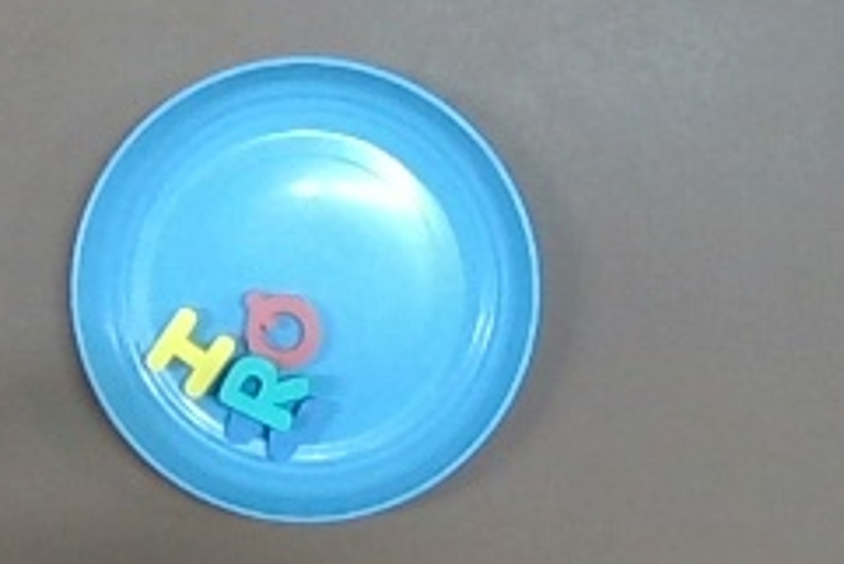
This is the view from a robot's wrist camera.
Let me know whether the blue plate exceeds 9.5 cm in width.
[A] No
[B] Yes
B
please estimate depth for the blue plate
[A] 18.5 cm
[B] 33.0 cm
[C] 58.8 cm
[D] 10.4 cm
C
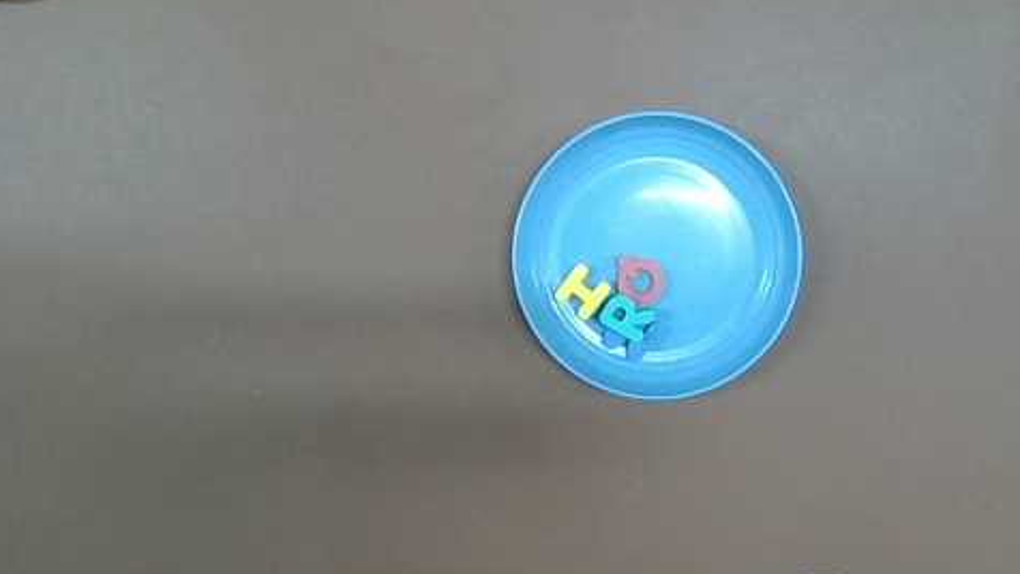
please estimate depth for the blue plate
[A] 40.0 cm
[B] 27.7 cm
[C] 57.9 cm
C
